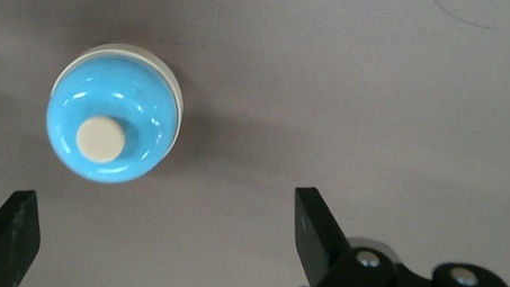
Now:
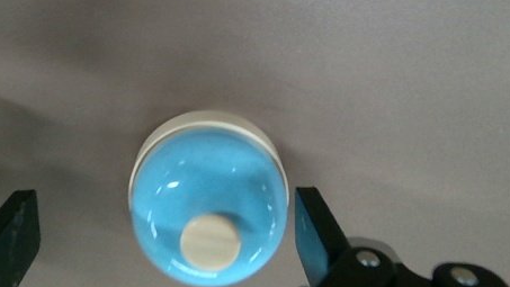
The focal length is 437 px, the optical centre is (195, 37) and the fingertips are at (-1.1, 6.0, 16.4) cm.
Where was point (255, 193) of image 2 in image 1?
[143, 105]
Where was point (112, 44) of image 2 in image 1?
out of view
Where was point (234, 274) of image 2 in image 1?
[122, 168]
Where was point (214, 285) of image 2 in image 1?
[107, 179]
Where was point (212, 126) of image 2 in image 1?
[119, 54]
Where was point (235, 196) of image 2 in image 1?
[126, 106]
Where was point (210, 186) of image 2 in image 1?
[106, 97]
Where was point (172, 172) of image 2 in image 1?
[80, 86]
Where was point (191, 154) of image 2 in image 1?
[97, 73]
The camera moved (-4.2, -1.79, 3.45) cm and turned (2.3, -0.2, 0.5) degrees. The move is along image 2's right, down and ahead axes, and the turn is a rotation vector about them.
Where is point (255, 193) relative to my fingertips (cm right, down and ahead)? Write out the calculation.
Match in image 1: (143, 105)
Lens distortion: small
With the camera's turn undone = (143, 105) rotated by (-2.3, 0.2, -0.5) degrees = (145, 124)
Parallax in x = 145 - 255 = -110 px
Pixels from centre = 145 - 195 = -50 px
Depth = (focal length · move right - pixels from centre · move ahead) / parallax = (437 · (-4.2) - (-50) · 3.45) / (-110) = (-1835.4 - (-172.5)) / (-110) = -1662.9 / (-110) = 15.1 cm
Right of the camera = (x - centre x) · depth / focal length = (255 - 195) · 15.1 / 437 = 2.1 cm
Down from the camera = (y - centre y) · depth / focal length = (193 - 37) · 15.1 / 437 = 5.4 cm
Offset = (right, down, depth) - fingertips = (2.1, 5.4, 15.1) - (-1.1, 6.0, 16.4) = (3.2, -0.6, -1.3) cm
Would the fingertips close on that exact spot? maybe
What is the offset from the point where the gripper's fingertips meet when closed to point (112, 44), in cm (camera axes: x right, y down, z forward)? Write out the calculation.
Match in image 1: out of view, so can't triangulate
Depth by eye ≈ 17.5 cm
Right of the camera = (x - centre x) · depth / focal length = (112 - 195) · 17.5 / 437 = -3.3 cm
Down from the camera = (y - centre y) · depth / focal length = (44 - 37) · 17.5 / 437 = 0.3 cm
Offset = (right, down, depth) - fingertips = (-3.3, 0.3, 17.5) - (-1.1, 6.0, 16.4) = (-2.2, -5.7, 1.1) cm
Would the fingertips close on that exact spot? no
